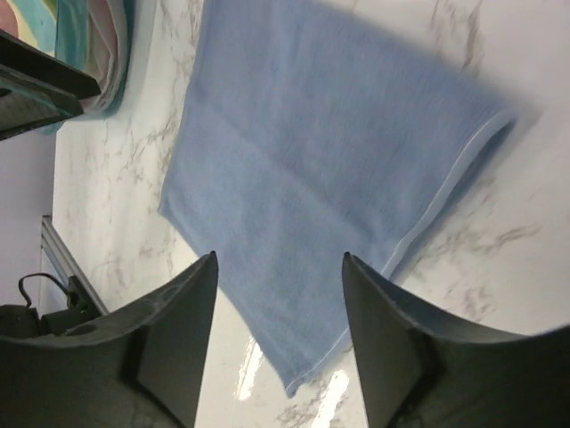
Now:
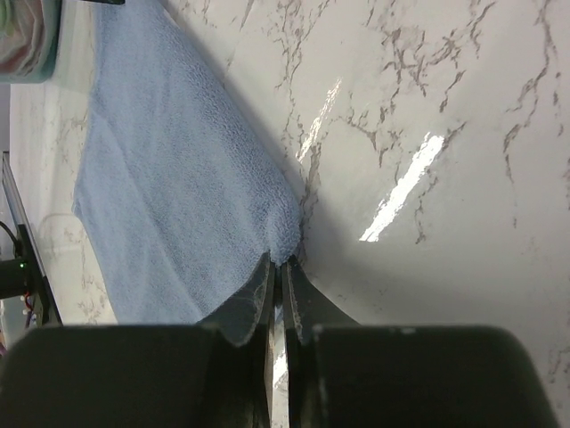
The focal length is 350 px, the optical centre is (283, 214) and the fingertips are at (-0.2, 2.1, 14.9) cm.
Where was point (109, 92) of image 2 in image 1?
[211, 79]
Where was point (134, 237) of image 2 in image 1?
[253, 198]
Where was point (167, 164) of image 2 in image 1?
[298, 110]
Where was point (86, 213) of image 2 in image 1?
[180, 206]
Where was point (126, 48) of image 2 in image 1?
[235, 32]
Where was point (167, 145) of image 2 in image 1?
[297, 93]
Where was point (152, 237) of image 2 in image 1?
[285, 183]
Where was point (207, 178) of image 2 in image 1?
[355, 100]
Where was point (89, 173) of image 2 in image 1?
[183, 165]
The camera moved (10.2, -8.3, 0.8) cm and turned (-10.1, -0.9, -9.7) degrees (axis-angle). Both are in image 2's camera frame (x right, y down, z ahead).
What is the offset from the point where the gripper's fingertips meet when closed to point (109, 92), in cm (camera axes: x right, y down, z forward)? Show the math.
Match in image 1: (211, 79)
Lens distortion: small
Corrected for the turn = (211, 79) rotated by (10.1, 0.9, 9.7) degrees = (242, -8)
Disparity in x = 242 - 109 = 133 px
Pixels from centre = 242 - 283 = -41 px
Depth = (focal length * move right - pixels from centre * move ahead) / disparity = (350 * 10.2 - (-41) * 0.8) / 133 = (3570 - (-32.8)) / 133 = 3602.8 / 133 = 27.1 cm
Right of the camera: about -13.7 cm
Down from the camera: about -9.6 cm
From the fingertips = (right, down, depth) - fingertips = (-13.7, -9.6, 27.1) - (-0.2, 2.1, 14.9) = (-13.5, -11.7, 12.2) cm
If I closed now, would that point be between the fingertips? no
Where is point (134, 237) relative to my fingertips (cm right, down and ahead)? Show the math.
Match in image 1: (253, 198)
Lens distortion: small
Corrected for the turn = (253, 198) rotated by (10.1, 0.9, 9.7) degrees = (266, 131)
Disparity in x = 266 - 134 = 132 px
Pixels from centre = 266 - 283 = -17 px
Depth = (focal length * move right - pixels from centre * move ahead) / disparity = (350 * 10.2 - (-17) * 0.8) / 132 = (3570 - (-13.6)) / 132 = 3583.6 / 132 = 27.1 cm
Right of the camera: about -11.7 cm
Down from the camera: about 1.8 cm
From the fingertips = (right, down, depth) - fingertips = (-11.7, 1.8, 27.1) - (-0.2, 2.1, 14.9) = (-11.5, -0.3, 12.2) cm
If I closed now, would that point be between the fingertips? no
